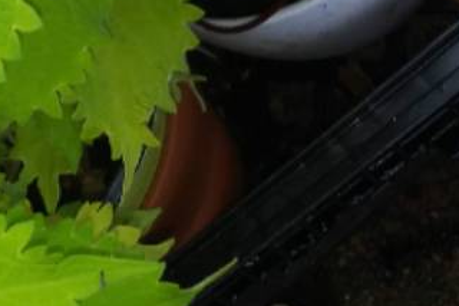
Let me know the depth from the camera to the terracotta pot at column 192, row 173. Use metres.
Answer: It's roughly 0.734 m from the lens.
